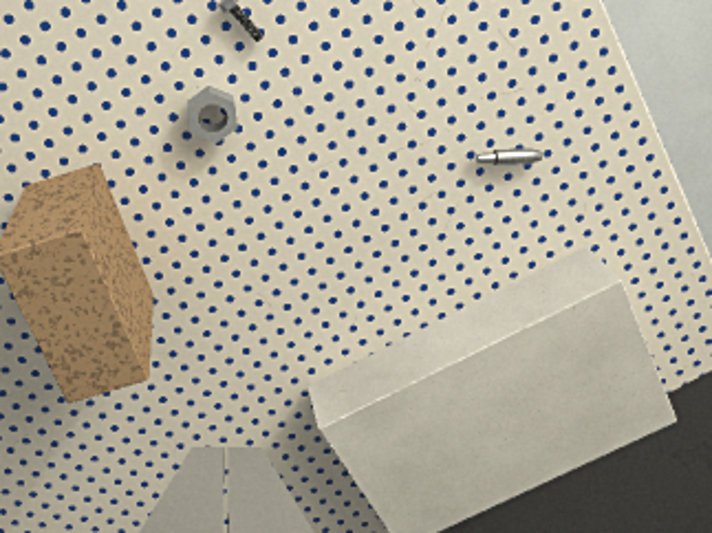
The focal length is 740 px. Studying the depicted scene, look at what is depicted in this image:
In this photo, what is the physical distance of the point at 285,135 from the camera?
415mm

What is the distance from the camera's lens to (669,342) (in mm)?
555

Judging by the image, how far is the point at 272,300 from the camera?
0.47m

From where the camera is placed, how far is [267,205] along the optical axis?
43.5cm

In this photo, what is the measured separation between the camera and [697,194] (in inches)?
56.71

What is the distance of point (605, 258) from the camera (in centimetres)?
50.7

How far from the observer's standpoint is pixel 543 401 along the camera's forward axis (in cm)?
50.1

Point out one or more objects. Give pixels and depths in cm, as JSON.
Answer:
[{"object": "plug", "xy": [510, 157], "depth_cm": 44.4}, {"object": "nut", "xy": [212, 128], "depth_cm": 39.5}, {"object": "box", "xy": [80, 283], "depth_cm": 34.3}, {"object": "bolt", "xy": [241, 16], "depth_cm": 36.8}]

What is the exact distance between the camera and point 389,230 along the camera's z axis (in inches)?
18.18
